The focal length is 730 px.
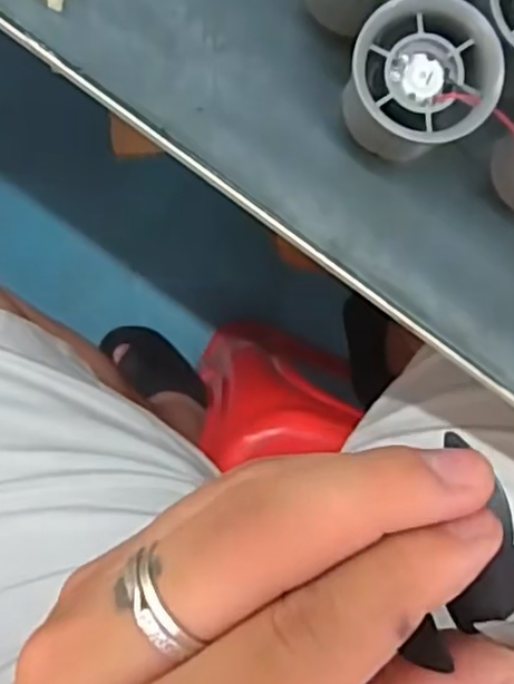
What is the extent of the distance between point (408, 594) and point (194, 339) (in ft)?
3.221

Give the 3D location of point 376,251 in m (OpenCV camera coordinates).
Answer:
(0.053, -0.041, 0.319)

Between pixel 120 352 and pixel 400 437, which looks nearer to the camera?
pixel 400 437

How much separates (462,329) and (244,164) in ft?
0.395

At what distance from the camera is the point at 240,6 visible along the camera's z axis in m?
0.310

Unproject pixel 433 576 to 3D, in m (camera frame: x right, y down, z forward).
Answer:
(0.032, 0.041, 0.134)

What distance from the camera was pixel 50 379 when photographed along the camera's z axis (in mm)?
512

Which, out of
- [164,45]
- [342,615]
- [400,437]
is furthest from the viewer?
[400,437]

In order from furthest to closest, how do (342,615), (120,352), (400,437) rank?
(120,352), (400,437), (342,615)

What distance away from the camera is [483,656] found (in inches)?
5.70

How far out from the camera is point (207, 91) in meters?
0.312

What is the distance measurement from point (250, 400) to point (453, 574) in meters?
0.545

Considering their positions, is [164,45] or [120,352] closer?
[164,45]

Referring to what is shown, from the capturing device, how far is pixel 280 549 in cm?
13.5

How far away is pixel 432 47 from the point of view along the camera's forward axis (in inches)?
10.66

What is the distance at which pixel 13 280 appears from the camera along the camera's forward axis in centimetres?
100.2

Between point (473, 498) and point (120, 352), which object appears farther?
point (120, 352)

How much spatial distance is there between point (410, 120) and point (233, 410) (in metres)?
0.436

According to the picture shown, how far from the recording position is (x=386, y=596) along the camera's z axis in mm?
132

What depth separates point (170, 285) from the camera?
1145mm

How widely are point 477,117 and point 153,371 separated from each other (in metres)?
0.658

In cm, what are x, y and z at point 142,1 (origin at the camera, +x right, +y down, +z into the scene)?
(-5.0, -14.8, 30.9)

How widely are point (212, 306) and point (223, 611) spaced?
1028 millimetres
